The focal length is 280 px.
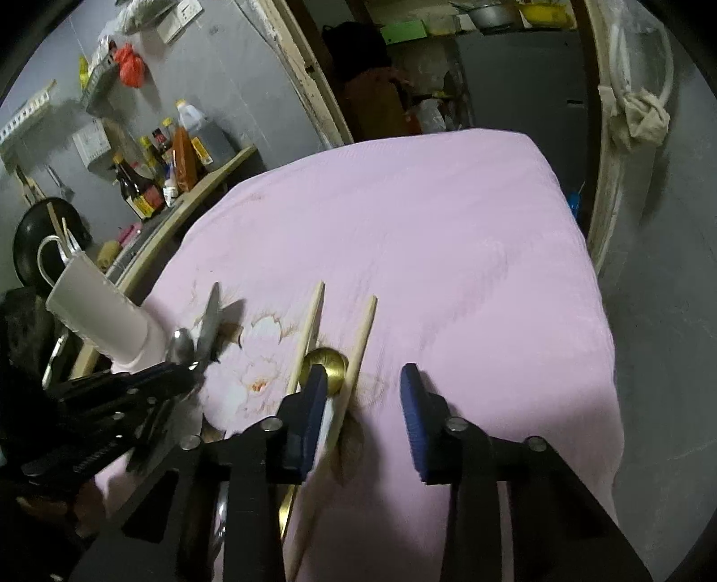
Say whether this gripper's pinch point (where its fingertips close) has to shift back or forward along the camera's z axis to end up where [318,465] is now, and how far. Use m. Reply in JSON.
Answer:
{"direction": "back", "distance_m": 0.020}

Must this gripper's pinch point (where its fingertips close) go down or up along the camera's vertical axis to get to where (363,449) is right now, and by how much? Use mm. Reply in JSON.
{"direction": "down", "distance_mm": 29}

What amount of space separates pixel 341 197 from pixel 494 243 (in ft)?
0.474

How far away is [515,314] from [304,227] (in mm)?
179

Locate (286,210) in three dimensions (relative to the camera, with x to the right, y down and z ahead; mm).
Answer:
(-74, -92, 259)

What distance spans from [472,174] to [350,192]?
0.362 feet

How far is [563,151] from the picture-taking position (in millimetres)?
686

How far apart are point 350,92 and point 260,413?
4.940 feet

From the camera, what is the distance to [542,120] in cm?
62.4

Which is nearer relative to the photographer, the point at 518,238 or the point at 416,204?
the point at 518,238

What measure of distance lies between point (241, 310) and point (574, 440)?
0.218 meters

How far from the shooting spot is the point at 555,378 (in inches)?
3.81

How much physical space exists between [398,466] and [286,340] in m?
0.099

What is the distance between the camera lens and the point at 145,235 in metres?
0.669

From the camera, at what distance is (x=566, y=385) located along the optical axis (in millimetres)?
93

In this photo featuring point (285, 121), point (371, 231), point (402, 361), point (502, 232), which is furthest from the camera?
point (285, 121)

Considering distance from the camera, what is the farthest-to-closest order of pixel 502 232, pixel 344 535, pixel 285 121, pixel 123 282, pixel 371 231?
pixel 285 121 > pixel 123 282 > pixel 371 231 > pixel 502 232 > pixel 344 535

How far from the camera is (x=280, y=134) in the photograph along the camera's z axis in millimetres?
606

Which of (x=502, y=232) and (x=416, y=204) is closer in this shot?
(x=502, y=232)

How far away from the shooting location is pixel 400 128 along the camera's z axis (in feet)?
4.117

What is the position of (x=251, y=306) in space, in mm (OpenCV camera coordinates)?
(-80, 4, 192)

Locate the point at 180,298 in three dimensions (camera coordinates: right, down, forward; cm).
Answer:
(-19.1, -0.3, 24.8)

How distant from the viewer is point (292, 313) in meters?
0.174

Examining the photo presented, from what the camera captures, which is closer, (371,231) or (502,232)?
(502,232)

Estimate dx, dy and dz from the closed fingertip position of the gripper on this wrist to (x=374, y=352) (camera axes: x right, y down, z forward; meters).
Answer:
(0.006, -0.011, 0.009)

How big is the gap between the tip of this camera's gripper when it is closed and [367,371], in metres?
0.005

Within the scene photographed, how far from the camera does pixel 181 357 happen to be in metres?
0.172
